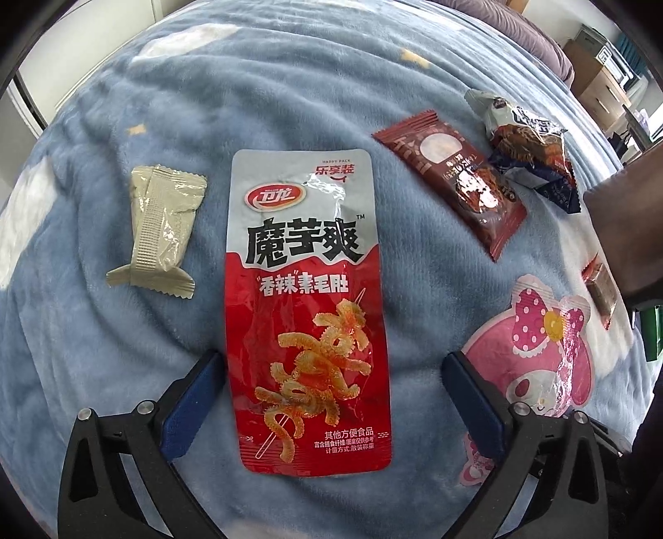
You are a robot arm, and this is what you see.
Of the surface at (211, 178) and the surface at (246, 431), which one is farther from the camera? surface at (211, 178)
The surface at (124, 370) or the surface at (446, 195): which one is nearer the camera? surface at (124, 370)
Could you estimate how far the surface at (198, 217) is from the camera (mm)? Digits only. 96
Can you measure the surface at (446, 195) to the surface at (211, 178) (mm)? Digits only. 109
